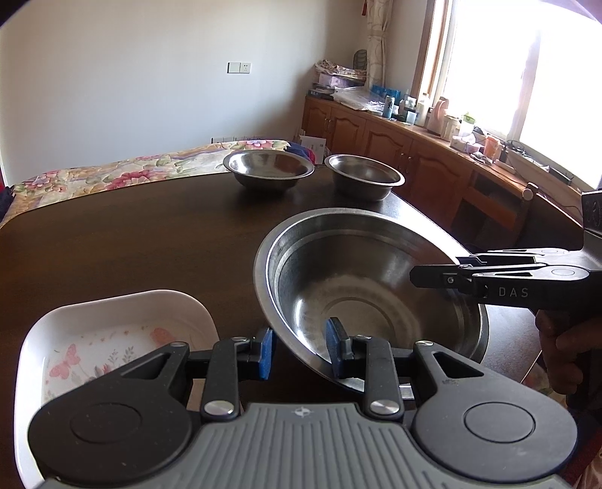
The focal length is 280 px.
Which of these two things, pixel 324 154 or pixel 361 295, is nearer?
pixel 361 295

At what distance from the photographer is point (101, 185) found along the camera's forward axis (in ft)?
2.844

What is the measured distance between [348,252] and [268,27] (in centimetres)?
215.0

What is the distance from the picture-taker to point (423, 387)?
0.076 m

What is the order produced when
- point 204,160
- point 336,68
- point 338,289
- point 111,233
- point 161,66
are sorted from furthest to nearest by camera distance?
point 336,68, point 161,66, point 204,160, point 111,233, point 338,289

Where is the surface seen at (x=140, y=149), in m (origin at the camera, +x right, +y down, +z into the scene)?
(-1.184, -0.806, 1.643)

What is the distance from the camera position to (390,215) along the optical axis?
1.311 ft

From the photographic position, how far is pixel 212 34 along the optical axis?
1.371m

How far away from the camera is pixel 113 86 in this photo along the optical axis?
49.39 inches

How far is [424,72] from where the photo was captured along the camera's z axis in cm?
143.7

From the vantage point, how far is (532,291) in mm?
128

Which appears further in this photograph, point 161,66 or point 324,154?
point 324,154

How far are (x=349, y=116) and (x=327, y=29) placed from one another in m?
0.925

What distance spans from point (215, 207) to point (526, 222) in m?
0.705

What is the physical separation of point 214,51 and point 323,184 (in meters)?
1.803

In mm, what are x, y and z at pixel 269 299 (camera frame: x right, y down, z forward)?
(-19, 19, 145)

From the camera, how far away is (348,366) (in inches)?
3.95

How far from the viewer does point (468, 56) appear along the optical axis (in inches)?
47.99

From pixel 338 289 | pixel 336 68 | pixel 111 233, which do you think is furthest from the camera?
pixel 336 68

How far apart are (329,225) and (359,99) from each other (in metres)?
1.774

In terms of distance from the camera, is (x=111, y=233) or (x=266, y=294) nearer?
(x=266, y=294)

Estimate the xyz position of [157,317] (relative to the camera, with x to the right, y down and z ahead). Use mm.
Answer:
(-106, 40, 179)

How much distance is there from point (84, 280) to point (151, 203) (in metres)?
0.153
